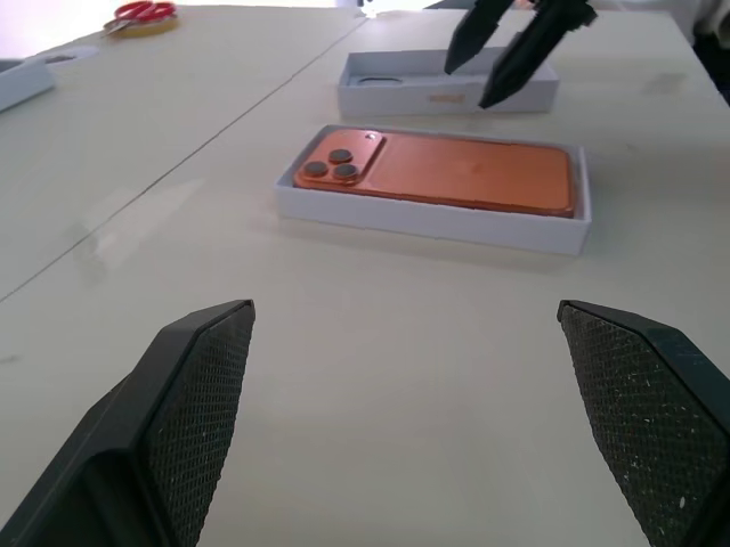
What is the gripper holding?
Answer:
Nothing
Guess how far pixel column 290, row 91 is from the lens. (Unit: mm)
Answer:
About 453 mm from the camera.
Depth check: which is nearer the camera, the phone located at column 445, row 171 or pixel column 700, row 72?
Answer:
The phone located at column 445, row 171 is closer to the camera.
How far off is the spot located at column 445, row 96 from whoever took this picture? (Unit: mm)
Answer:
Roughly 379 mm.
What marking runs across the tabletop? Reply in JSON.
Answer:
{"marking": "thin dark straight line"}
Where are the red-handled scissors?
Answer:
The scissors are on top of a roll of tape on the table.
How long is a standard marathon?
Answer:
A standard marathon is about 42.2 kilometres long.
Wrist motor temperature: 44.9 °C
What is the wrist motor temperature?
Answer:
The wrist motor temperature is 44.9 °C.
Please estimate how far the spot located at column 445, row 96 lies from the phone located at column 445, row 171. (Unit: mm)
Answer:
141 mm or so.
